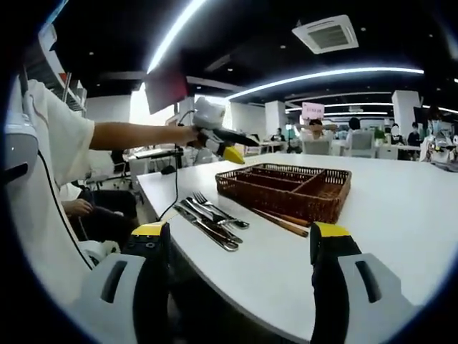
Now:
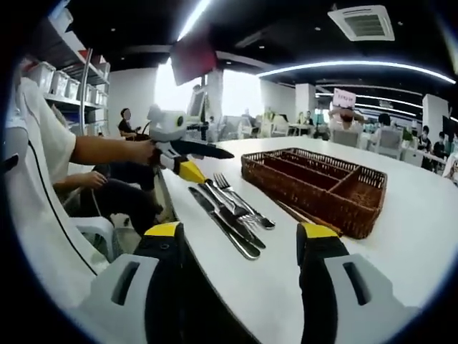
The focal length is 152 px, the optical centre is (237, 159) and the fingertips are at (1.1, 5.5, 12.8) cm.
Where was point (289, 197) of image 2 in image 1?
[260, 203]
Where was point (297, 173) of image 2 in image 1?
[266, 183]
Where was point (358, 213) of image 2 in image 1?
[320, 205]
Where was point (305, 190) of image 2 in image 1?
[272, 195]
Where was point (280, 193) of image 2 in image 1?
[252, 200]
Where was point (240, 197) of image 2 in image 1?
[217, 208]
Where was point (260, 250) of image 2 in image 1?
[238, 244]
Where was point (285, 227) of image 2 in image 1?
[258, 226]
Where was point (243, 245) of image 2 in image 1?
[223, 242]
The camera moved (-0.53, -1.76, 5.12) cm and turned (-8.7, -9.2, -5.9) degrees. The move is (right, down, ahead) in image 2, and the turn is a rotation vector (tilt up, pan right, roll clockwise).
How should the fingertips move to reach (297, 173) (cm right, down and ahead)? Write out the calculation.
Match in image 1: (266, 183)
Lens distortion: small
With the camera's turn undone = (266, 183) rotated by (8.7, 9.2, 5.9) degrees = (290, 164)
Parallax in y = 164 - 173 = -9 px, too small to triangulate
Depth ≈ 34.3 cm
Right of the camera ≈ 14.4 cm
Down from the camera ≈ 3.5 cm
Offset = (right, down, depth) - fingertips = (14.4, 3.5, 34.3) - (1.1, 5.5, 12.8) = (13.3, -2.0, 21.5) cm
If I closed now, would that point be between the fingertips? no
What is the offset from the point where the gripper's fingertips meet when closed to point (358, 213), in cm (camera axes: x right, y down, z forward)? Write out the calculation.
Match in image 1: (320, 205)
Lens distortion: too large to triangulate
Depth ≈ 15.3 cm
Right of the camera ≈ 17.1 cm
Down from the camera ≈ 7.7 cm
Offset = (right, down, depth) - fingertips = (17.1, 7.7, 15.3) - (1.1, 5.5, 12.8) = (16.0, 2.2, 2.5) cm
If I closed now, would that point be between the fingertips? no
